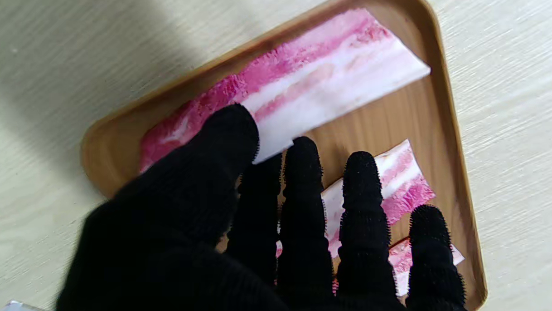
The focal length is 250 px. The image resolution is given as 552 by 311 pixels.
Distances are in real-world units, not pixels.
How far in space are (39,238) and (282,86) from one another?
225mm

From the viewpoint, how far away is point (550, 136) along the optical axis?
0.163 metres

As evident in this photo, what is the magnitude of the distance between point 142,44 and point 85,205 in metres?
0.126

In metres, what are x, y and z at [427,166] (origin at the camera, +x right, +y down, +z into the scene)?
(0.108, 0.008, 0.172)

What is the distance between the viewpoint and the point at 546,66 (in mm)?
142

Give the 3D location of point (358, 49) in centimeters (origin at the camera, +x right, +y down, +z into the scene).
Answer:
(4.2, -5.5, 12.6)

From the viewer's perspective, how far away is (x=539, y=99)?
15.1 centimetres

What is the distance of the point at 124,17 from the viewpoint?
130mm

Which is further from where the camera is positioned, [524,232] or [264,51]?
[524,232]

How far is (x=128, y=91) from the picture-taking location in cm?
14.7

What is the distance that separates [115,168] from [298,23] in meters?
0.148

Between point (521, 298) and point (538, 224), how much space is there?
0.353 ft

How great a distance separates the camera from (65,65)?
141mm

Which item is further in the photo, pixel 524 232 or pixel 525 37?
pixel 524 232

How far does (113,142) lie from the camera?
6.36 inches

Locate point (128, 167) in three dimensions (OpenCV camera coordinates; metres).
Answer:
(-0.098, 0.008, 0.169)

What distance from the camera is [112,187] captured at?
0.176 m

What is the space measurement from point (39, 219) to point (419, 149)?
28.2 centimetres

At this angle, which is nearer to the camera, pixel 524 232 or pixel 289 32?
pixel 289 32

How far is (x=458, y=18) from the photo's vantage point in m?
0.131

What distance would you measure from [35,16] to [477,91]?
0.253 meters
